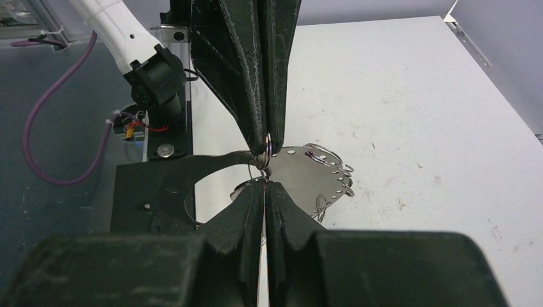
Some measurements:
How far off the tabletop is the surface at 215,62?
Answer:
It's 13.5 inches up.
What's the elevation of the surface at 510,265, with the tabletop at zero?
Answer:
It's 0.0 inches up.
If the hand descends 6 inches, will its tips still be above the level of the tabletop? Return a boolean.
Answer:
true
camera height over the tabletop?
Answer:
The camera is at 17.6 inches.
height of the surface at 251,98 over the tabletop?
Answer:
Its height is 13.9 inches.
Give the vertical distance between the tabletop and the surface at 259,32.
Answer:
It's 14.4 inches up.
